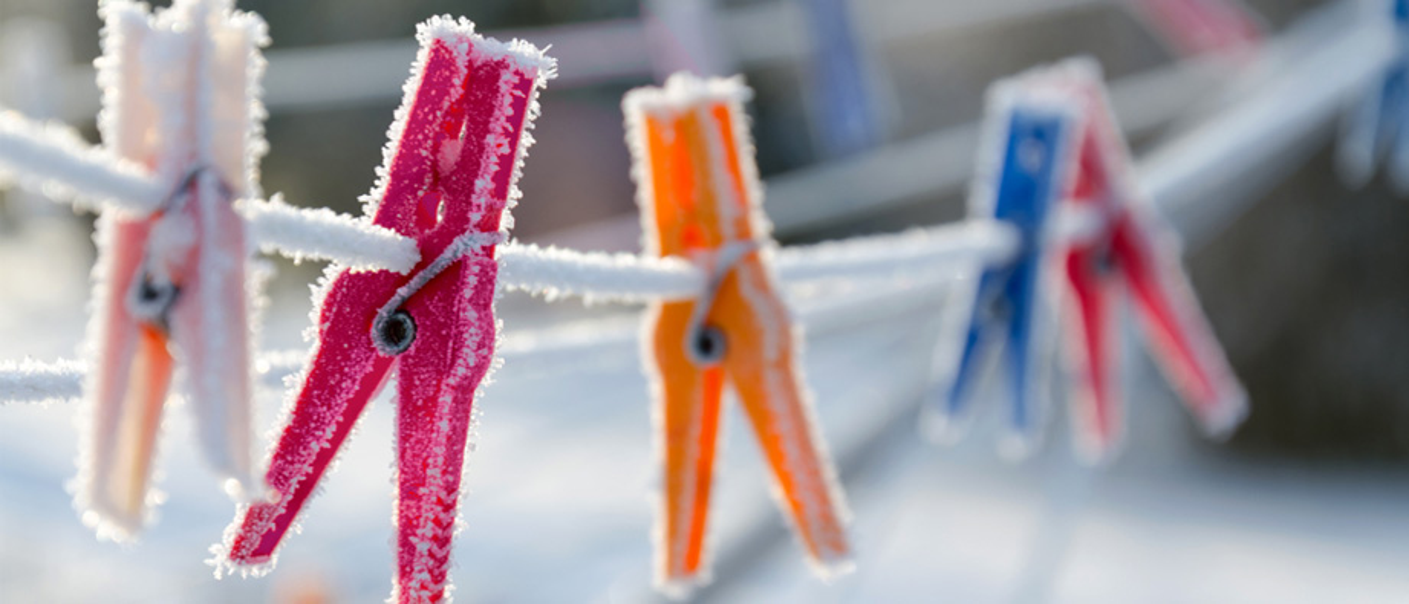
Q: Regardless of distance from the camera, is the clothespin metal hinge pin at (701, 331) or the blue clothespin at (1018, 279) bigger?
A: Looks like the blue clothespin.
Q: Guess the length of the pink clothespin at (1131, 271). (Unit: inches)
A: 3.2 inches or so.
Q: Say the depth of the blue clothespin at (1018, 279). (Unit: inches)
A: Around 13.2 inches.
Q: Now find how far the clothespin metal hinge pin at (701, 331) is from the pink clothespin at (1131, 271). (Unit: inches)
A: The distance is about 5.6 inches.
